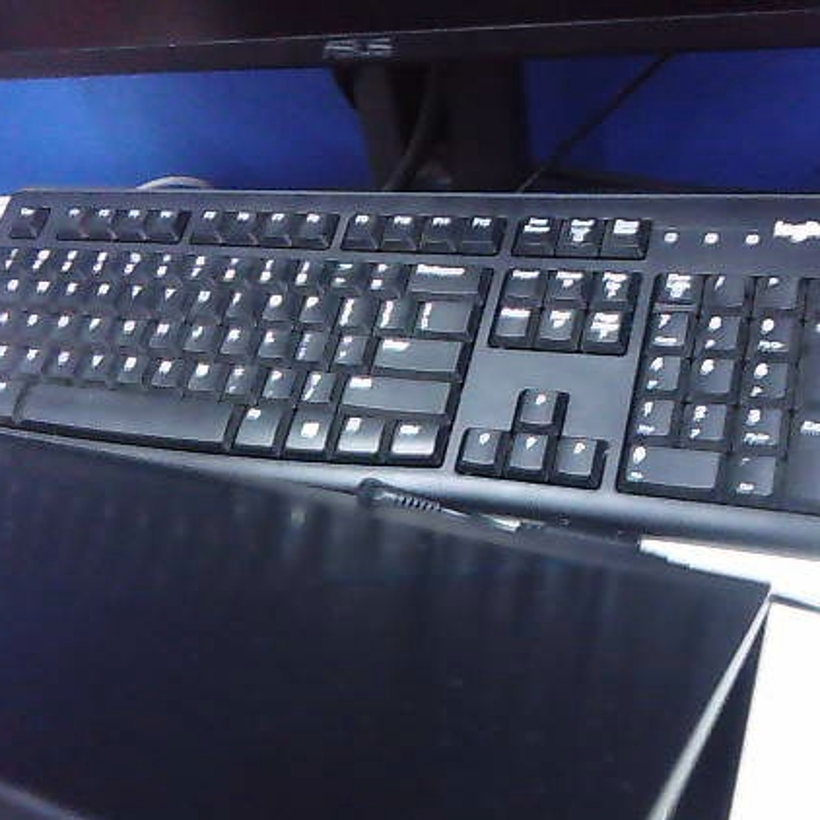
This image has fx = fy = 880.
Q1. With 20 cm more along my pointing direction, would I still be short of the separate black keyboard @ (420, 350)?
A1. Yes.

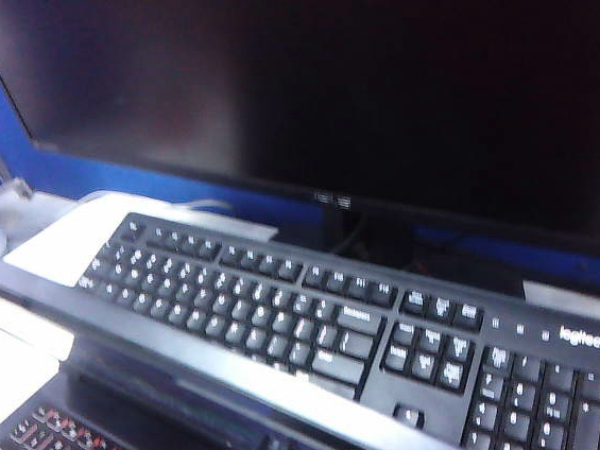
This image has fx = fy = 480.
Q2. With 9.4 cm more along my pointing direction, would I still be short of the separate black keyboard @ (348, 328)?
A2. Yes.

